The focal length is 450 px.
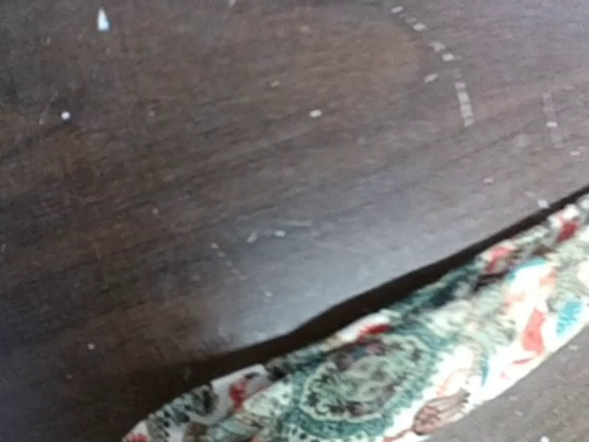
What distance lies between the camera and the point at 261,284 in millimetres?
100

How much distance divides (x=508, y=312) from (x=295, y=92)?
83 mm

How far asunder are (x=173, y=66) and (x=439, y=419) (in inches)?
4.46

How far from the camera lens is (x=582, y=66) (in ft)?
0.433

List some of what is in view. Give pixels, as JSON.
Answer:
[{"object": "tie", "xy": [450, 358]}]

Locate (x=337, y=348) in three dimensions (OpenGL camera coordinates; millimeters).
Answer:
(10, -30, -104)

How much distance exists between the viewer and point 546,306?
0.123 metres

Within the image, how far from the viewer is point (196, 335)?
0.316ft

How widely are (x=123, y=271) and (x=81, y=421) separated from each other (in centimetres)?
3.7

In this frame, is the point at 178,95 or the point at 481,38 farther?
the point at 481,38

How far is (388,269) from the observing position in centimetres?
11.1

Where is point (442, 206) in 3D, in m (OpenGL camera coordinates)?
(0.039, 0.004, -0.115)

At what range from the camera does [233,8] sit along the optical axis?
94mm

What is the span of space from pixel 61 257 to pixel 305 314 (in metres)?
0.056

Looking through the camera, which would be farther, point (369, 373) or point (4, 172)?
point (369, 373)

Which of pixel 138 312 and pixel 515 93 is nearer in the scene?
pixel 138 312

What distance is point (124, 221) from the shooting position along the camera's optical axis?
0.295 feet

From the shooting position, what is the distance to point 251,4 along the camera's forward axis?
9.5 cm
